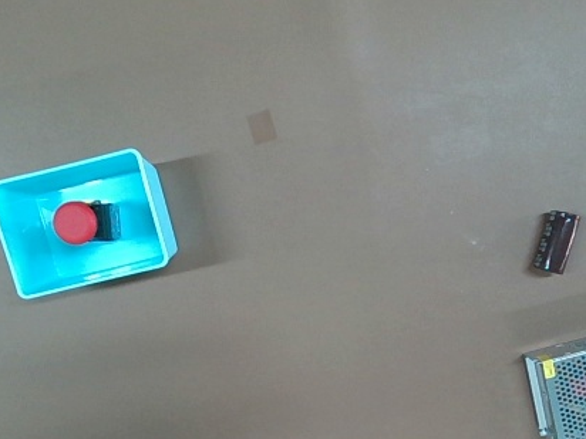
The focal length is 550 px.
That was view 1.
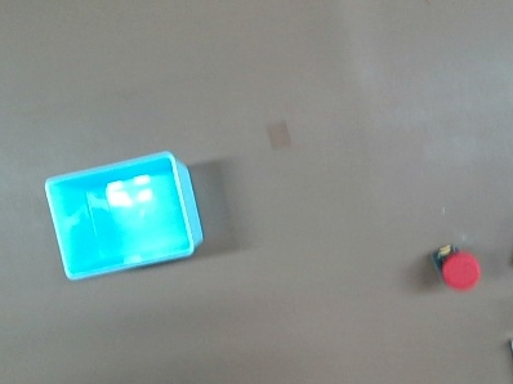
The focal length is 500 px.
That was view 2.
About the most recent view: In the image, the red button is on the right.
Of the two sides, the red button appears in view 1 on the left.
